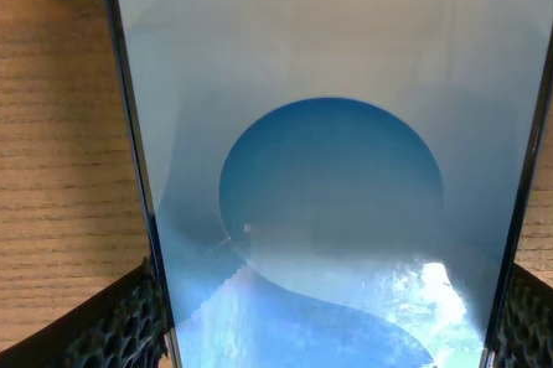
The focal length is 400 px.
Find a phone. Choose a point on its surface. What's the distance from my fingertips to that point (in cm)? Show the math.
Where the fingertips would meet: pixel (328, 287), depth ≈ 9.5 cm
Phone: pixel (336, 50), depth ≈ 6.7 cm
Forward = object depth - fingertip depth = 6.7 - 9.5 = -2.8 cm
Right of the fingertips ≈ 0.2 cm
Down from the fingertips ≈ -5.0 cm
Distance = √(forward² + right² + down²) = √((-2.8)² + 0.2² + (-5.0)²) = 5.7 cm
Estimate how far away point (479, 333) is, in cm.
9.0
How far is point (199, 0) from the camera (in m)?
0.065
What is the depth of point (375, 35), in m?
0.066
